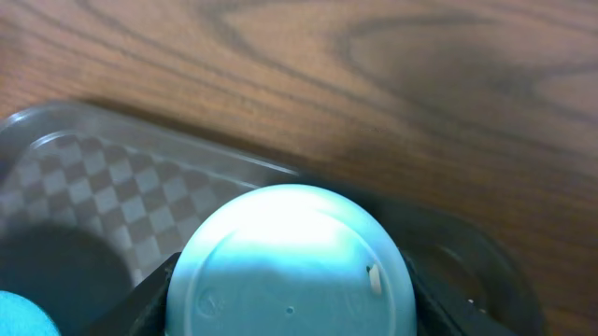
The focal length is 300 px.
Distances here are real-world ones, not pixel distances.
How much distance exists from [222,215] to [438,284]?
0.188 feet

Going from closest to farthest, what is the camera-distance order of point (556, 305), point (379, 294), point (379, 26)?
1. point (379, 294)
2. point (556, 305)
3. point (379, 26)

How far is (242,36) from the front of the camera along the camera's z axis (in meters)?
0.198

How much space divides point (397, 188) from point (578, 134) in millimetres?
105

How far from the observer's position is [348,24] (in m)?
0.196

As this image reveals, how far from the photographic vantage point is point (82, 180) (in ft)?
0.566

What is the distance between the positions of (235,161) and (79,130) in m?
0.098

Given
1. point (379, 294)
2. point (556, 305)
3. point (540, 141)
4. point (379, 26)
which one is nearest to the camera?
point (379, 294)

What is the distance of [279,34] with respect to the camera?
19.7cm

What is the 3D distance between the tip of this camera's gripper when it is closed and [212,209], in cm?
8.2

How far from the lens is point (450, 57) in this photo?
0.604ft

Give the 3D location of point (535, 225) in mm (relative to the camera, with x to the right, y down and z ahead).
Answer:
(122, 30, 153)

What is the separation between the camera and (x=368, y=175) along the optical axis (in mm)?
166

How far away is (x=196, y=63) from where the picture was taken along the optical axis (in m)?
0.194

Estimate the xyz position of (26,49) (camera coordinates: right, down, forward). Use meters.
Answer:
(-0.185, -0.080, 0.206)

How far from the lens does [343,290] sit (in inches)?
2.93

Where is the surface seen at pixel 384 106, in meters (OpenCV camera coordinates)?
(0.052, -0.035, 0.177)

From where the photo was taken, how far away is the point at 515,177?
6.31 inches

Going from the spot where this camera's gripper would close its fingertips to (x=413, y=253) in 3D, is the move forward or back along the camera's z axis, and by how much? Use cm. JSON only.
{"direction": "forward", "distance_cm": 5.5}

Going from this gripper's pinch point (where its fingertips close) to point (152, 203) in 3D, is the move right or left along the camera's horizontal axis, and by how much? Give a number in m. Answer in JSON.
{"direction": "left", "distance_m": 0.079}

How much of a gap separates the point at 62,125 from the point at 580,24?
31.9 centimetres

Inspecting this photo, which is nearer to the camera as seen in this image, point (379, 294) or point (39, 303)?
point (379, 294)

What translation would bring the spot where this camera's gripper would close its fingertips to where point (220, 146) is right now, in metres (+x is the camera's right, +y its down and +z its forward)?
(-0.041, -0.046, 0.072)

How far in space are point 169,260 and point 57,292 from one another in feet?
0.389

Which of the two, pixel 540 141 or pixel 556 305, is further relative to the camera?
pixel 540 141

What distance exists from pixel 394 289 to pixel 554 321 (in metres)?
0.123

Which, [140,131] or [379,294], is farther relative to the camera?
[140,131]
